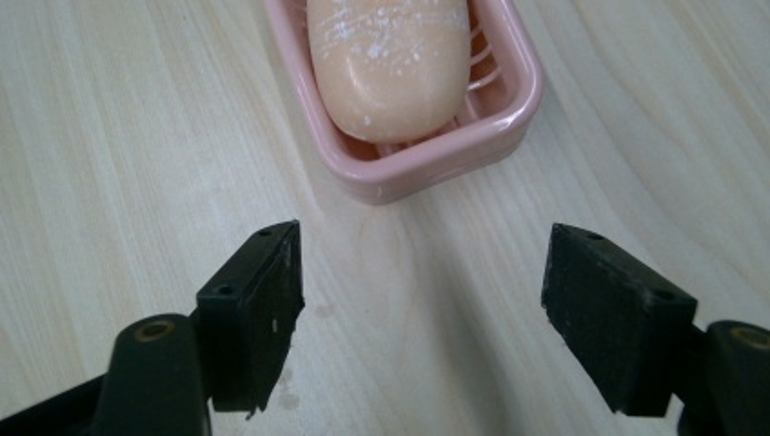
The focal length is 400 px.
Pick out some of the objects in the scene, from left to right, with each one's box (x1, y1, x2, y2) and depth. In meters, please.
pink plastic soap dish: [263, 0, 543, 203], 0.145 m
orange soap bar: [307, 0, 470, 144], 0.129 m

